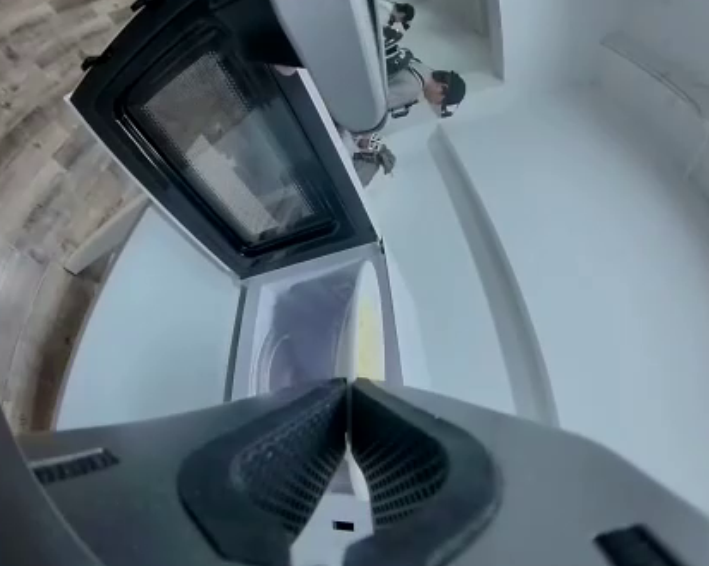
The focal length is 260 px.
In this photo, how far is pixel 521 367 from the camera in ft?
3.863

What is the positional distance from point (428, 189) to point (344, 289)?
5.491 ft

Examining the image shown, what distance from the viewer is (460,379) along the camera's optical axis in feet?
4.200

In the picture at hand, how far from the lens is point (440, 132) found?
79.67 inches

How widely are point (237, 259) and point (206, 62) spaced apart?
269 millimetres

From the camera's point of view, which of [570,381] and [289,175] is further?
[570,381]

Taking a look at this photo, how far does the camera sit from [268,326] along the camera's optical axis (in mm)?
402

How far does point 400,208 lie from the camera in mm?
1908

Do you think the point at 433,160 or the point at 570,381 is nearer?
the point at 570,381

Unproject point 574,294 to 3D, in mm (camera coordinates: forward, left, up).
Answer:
(1099, -1121, -81)

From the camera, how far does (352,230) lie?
0.331m

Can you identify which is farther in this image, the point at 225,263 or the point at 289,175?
the point at 225,263

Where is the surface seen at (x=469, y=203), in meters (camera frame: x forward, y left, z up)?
(1.689, -0.818, 0.556)

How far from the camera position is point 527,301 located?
1.193 m

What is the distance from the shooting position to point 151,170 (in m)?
0.242

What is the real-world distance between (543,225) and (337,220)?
1521 millimetres

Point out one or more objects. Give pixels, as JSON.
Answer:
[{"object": "plate", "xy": [366, 321]}]

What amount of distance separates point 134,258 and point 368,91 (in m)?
0.319
